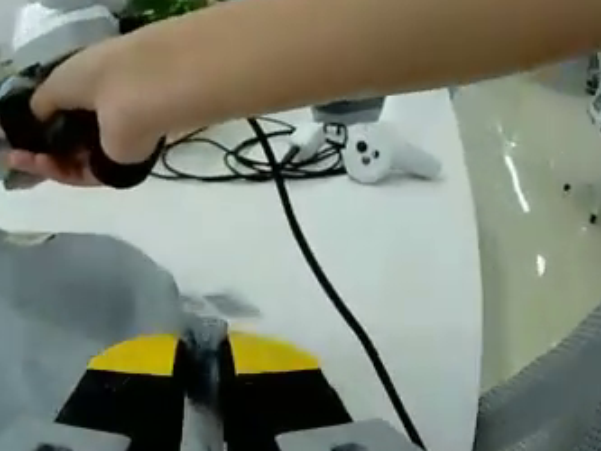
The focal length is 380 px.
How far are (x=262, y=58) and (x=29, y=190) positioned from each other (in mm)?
485

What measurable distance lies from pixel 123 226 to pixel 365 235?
268 mm

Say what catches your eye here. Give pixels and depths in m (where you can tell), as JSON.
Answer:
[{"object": "black cable", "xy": [313, 262]}, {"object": "white table", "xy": [376, 244], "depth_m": 0.397}, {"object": "white controller", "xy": [394, 154], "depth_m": 0.491}]

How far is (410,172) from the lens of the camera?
0.514m

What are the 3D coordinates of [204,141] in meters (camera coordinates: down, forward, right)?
(-0.138, 0.611, -0.158)

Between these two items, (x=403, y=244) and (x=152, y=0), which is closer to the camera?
(x=403, y=244)

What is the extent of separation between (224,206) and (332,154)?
194 millimetres

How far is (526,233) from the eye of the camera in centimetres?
198.4

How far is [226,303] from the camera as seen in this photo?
31.9 centimetres

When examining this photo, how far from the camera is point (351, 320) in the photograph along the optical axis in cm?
30.6

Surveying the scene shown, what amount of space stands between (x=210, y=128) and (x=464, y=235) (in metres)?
0.474

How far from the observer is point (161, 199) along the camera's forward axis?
0.454 meters

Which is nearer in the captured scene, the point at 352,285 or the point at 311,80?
the point at 311,80

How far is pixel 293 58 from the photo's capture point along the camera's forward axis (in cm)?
14.2

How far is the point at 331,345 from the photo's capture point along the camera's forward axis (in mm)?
288

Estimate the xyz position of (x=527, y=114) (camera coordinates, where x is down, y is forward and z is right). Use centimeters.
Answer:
(-98.6, 333.3, 240.3)

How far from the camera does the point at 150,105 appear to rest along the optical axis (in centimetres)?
15.1

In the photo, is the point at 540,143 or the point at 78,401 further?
the point at 540,143
